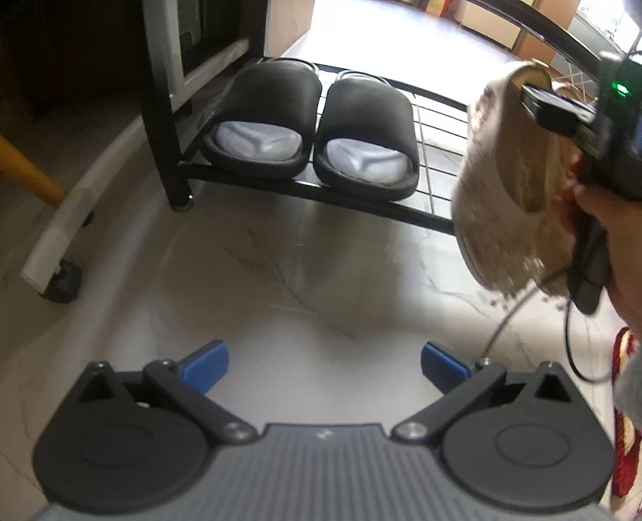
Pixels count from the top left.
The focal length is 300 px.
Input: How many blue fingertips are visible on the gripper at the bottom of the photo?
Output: Two blue fingertips
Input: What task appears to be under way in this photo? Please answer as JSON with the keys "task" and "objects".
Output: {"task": "handling footwear at a rack", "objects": ["light-coloured footwear", "dark slippers", "black metal rack"]}
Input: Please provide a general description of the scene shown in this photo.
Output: The photo looks down at a pale, glossy floor with faint marble-like veining, where a low black metal rack holds a pair of dark slippers. On the right, a hand grips a black handheld device with a green light, and light-coloured footwear is held beside the rack. A grey and black gripper with blue tips extends into the view from the bottom edge.
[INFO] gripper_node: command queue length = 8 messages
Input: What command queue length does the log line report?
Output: 8 messages
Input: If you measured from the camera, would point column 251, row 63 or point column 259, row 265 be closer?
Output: Point column 259, row 265
